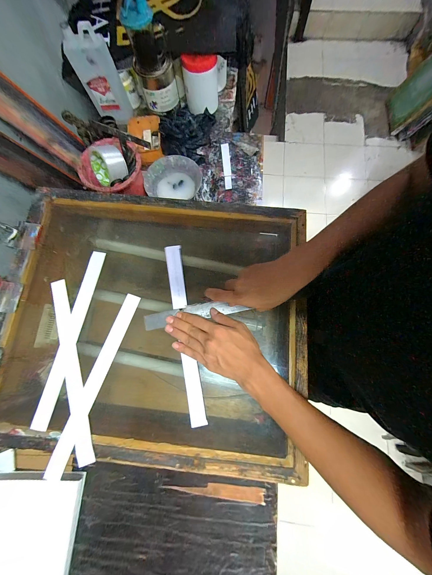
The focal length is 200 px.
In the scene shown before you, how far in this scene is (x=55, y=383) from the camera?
0.370 m

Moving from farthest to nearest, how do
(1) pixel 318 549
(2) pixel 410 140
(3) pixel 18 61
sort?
(2) pixel 410 140 → (1) pixel 318 549 → (3) pixel 18 61

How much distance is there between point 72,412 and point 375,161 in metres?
2.199

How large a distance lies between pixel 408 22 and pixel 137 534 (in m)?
3.080

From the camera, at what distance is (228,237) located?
1.801ft

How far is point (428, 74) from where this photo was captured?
121.7cm

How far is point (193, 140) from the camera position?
64.3cm

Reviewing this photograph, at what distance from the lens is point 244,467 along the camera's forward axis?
33.6 centimetres

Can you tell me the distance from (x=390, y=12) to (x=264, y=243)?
2.319m

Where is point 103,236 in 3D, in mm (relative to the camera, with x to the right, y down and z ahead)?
(-313, -144, 573)

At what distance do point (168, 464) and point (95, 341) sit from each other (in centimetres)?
31.5

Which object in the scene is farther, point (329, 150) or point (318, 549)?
point (329, 150)

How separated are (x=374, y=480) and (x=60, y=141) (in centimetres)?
89.9

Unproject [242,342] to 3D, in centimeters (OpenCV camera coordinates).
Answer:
(4.3, 9.0, 33.1)

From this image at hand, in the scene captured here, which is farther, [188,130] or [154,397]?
[188,130]

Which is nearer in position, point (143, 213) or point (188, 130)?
point (143, 213)

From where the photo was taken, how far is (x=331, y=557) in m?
1.090

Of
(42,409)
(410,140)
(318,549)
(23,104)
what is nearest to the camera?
(42,409)

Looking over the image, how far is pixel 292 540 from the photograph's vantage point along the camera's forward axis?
1105 mm

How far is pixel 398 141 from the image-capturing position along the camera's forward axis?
4.842ft

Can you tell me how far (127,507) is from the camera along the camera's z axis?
0.453 meters

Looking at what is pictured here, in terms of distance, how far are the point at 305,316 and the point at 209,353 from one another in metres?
0.194

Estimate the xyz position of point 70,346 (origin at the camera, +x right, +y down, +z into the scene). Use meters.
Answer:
(-0.270, 0.109, 0.381)
